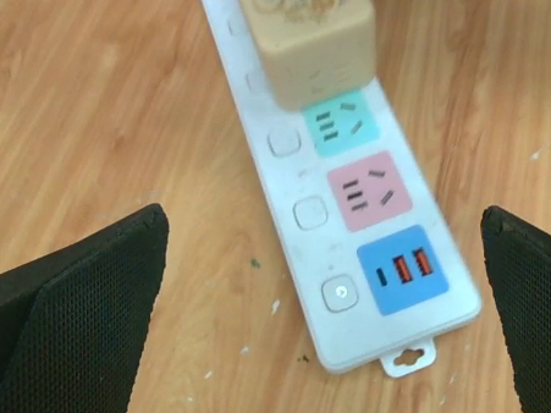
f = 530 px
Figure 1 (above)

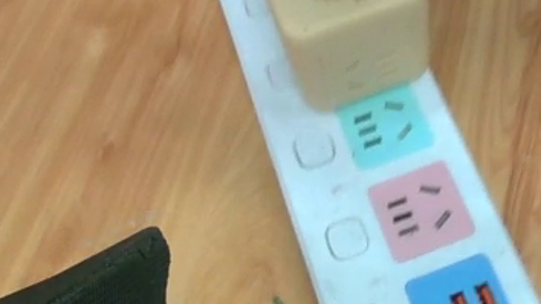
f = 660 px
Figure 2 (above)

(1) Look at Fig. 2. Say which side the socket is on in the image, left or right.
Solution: right
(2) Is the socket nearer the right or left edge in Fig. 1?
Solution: right
